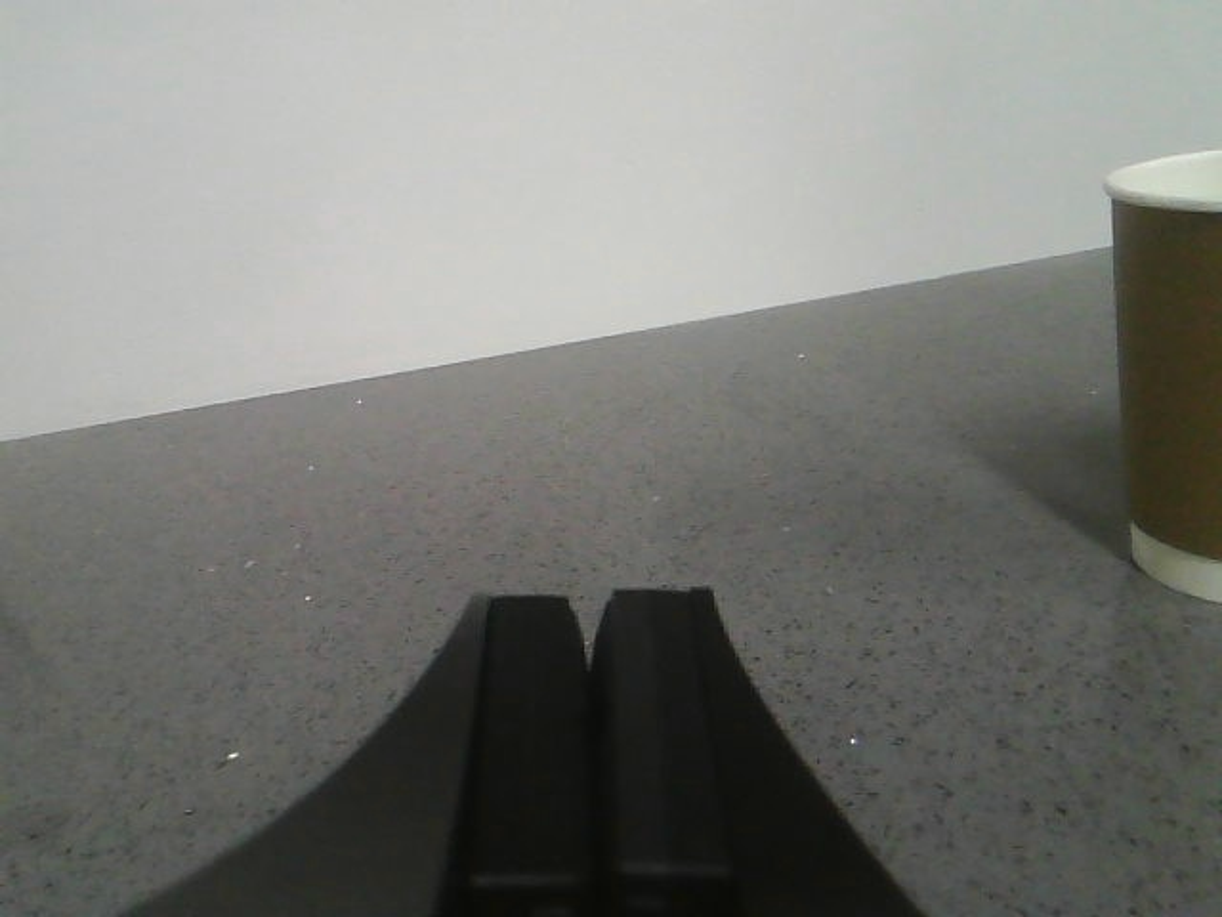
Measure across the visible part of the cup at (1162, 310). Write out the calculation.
Physical size ~ 14.1 cm
Edge pixels: (1162, 159), (1162, 581)
Size in the image = 581 - 159 = 422 px
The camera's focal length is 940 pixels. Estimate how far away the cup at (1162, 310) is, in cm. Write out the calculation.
Depth = focal length * physical size / size in the image = 940 * 14.1 / 422 = 31.4 cm
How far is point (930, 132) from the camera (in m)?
0.673
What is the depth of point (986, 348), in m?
0.557
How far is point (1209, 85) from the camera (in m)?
0.687
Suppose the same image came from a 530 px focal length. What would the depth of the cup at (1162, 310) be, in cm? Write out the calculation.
Depth = focal length * physical size / size in the image = 530 * 14.1 / 422 = 17.7 cm
